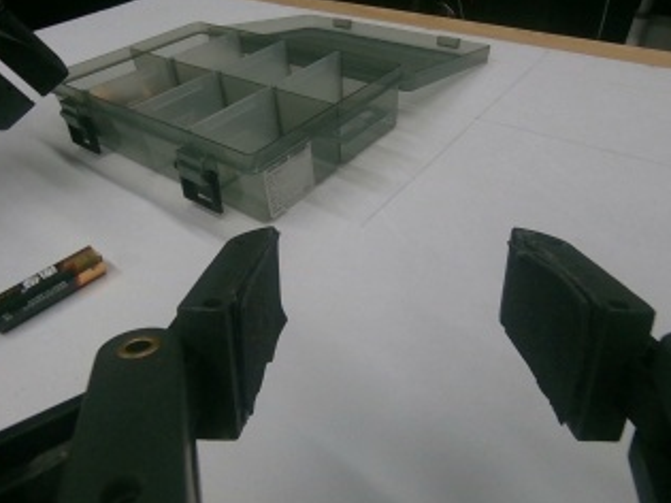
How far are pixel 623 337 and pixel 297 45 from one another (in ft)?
0.997

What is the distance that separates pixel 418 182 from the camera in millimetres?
259

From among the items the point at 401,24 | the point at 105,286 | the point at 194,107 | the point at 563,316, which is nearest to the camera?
the point at 563,316

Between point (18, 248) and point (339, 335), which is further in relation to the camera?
point (18, 248)

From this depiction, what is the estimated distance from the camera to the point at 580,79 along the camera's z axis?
1.135 feet

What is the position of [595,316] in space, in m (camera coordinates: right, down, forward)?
(0.041, 0.010, 0.072)

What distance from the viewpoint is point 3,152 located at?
1.034 feet

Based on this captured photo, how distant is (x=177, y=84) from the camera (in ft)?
1.061

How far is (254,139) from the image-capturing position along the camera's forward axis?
0.272 metres

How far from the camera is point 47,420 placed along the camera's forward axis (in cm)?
6.7

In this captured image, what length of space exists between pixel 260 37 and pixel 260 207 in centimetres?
17.2

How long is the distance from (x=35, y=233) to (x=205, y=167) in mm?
102

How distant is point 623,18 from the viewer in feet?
4.396

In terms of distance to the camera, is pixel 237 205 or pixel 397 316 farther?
pixel 237 205

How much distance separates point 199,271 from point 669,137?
29.1 cm

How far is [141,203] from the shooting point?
26.1cm

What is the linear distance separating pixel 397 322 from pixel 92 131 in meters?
0.229

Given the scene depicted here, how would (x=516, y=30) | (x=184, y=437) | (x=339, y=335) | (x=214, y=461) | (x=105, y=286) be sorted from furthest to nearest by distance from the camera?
(x=516, y=30) > (x=105, y=286) > (x=339, y=335) > (x=214, y=461) > (x=184, y=437)

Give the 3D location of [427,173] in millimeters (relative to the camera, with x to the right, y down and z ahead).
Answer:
(53, -45, 265)

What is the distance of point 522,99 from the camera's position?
1.071ft

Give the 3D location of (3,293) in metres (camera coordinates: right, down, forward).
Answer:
(-0.139, 0.017, 0.198)

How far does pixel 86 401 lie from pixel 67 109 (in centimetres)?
28.7

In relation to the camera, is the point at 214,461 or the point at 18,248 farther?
the point at 18,248
